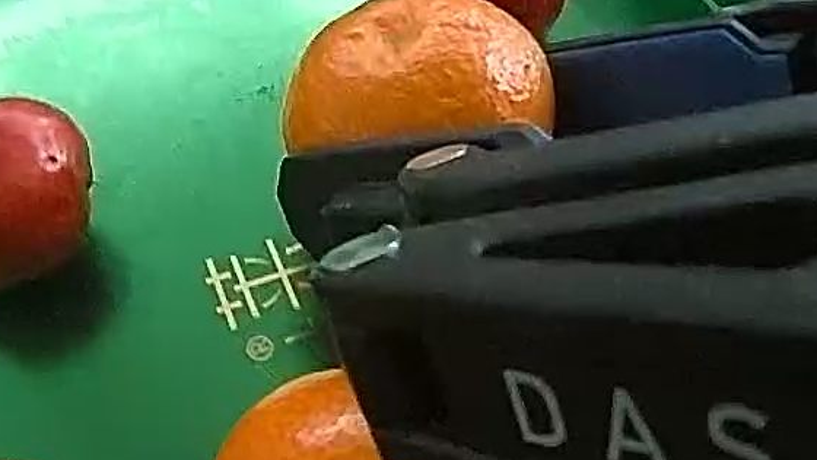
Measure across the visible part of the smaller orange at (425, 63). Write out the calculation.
Actual size ≈ 4.0 cm
Endpoints: (293, 75), (545, 54)
Size in the image = √((545 − 293)² + (75 − 54)²) = 253 px
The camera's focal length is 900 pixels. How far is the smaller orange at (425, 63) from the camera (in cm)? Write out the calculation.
Distance from the camera = focal length × actual size / size in the image = 900 × 4.0 / 253 = 14.2 cm
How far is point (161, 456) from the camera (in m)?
0.135
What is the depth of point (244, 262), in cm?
15.6
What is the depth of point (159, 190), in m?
0.166
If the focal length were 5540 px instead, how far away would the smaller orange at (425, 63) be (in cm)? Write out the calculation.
Distance from the camera = focal length × actual size / size in the image = 5540 × 4.0 / 253 = 87.6 cm
